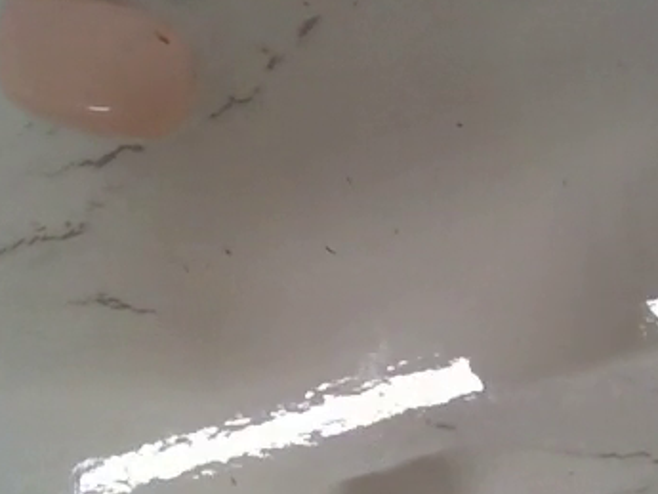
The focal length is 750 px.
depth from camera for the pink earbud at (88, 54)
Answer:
8.5 centimeters
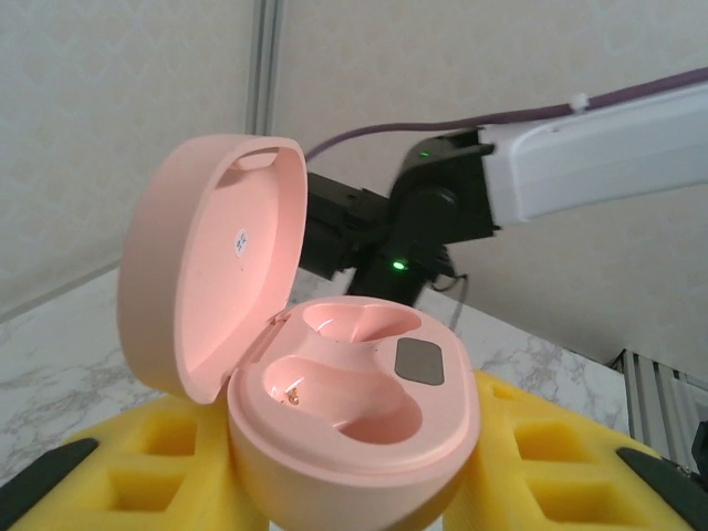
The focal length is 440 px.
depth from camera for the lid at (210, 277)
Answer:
7.6 centimeters
